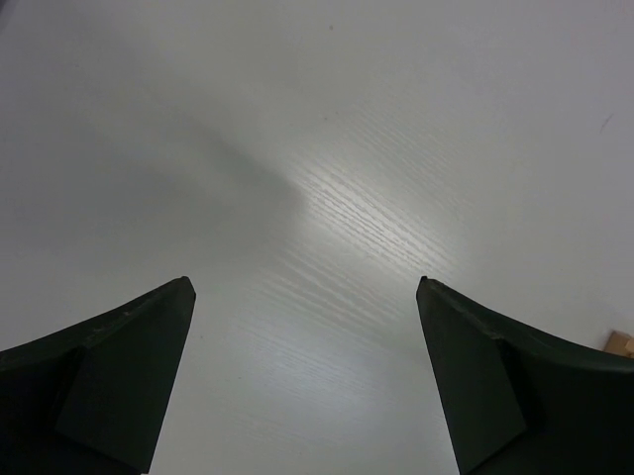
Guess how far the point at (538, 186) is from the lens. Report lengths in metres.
0.280

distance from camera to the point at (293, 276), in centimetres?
25.3

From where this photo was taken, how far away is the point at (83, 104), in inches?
7.9

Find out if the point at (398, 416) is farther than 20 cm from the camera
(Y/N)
Y

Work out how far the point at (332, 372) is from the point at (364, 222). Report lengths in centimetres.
11.2

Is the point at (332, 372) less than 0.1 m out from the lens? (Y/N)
N

